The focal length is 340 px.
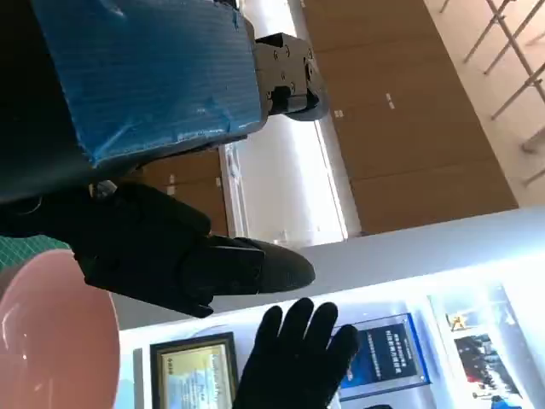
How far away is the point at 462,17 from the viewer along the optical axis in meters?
2.682

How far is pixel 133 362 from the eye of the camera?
1040 millimetres

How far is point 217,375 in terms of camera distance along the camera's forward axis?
98.5 cm

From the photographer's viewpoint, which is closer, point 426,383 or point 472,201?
point 426,383

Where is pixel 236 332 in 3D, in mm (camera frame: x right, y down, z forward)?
(-118, 421, 1096)

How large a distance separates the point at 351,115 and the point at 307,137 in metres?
0.320

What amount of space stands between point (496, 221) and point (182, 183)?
147.0 centimetres

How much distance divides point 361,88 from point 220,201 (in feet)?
3.684

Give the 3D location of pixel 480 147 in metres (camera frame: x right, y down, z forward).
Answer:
(1.182, -0.325, 1.888)

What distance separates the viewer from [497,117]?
2.323m

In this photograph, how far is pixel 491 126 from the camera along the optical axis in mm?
2303

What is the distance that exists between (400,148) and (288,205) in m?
0.718

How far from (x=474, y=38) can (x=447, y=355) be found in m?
2.581

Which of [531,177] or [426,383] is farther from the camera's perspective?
[531,177]

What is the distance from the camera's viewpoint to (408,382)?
39.65 inches

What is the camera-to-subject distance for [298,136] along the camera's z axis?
2.204 meters

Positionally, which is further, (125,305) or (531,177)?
(531,177)

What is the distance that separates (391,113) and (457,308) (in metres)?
1.289

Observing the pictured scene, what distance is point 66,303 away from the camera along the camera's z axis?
346 millimetres

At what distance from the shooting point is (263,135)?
2.235 m

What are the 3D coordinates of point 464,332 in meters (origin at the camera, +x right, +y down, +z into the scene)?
(0.598, 0.399, 1.032)
